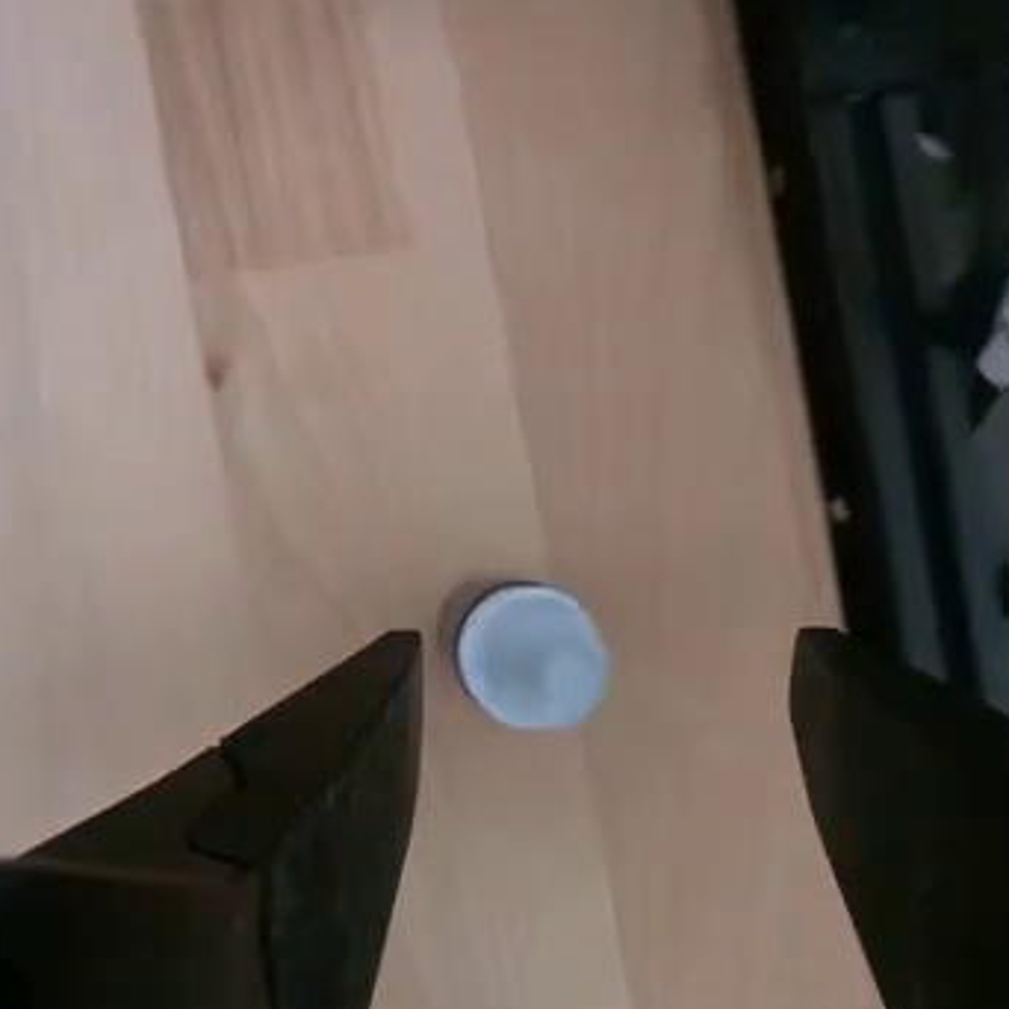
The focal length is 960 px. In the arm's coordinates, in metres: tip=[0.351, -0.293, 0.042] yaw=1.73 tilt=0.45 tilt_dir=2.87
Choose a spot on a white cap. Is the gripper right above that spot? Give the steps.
White cap: at (532, 656)
Spot straight below the gripper: (524, 653)
Error right in the image ≈ 0.001 m
Error up in the image ≈ 0.000 m
Image right, in the arm's axes = (cos(yaw), sin(yaw)) = (cos(1.73), sin(1.73)) = (-0.159, 0.987)
Image up, in the arm's axes = (-sin(yaw), cos(yaw)) = (-0.987, -0.159)
Move = error right × image right + error up × image up = 0.001 × (-0.159, 0.987) + 0.000 × (-0.987, -0.159) = (0.000, 0.001) m
Goal = tip + move = (0.351, -0.293) + (0.000, 0.001) = (0.351, -0.292) m
Distance to move = √(0.000² + 0.001²) = 0.001 m
Lined up (within 0.02 m)? 0.001 < 0.02, so yes
